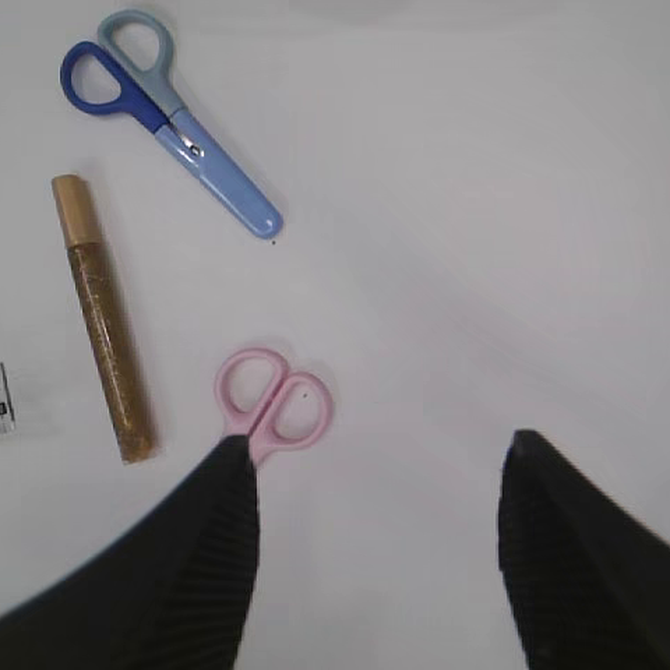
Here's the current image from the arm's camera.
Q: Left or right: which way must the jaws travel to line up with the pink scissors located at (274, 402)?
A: left
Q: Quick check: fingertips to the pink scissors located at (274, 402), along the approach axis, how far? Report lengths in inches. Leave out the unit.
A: 6.3
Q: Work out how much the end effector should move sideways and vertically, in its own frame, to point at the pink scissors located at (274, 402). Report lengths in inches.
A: left 1.6, then down 3.5
